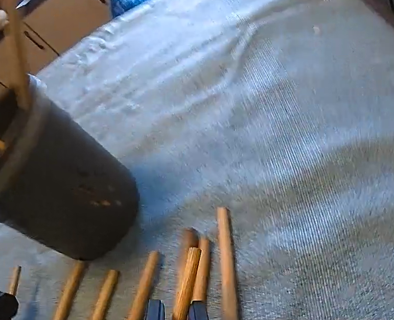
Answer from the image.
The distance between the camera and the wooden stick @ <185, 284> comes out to 5.6 inches.
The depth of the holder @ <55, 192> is 5.8 inches.
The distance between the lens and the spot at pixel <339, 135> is 6.4 inches.
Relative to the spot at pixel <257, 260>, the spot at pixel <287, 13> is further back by 4.4 inches.
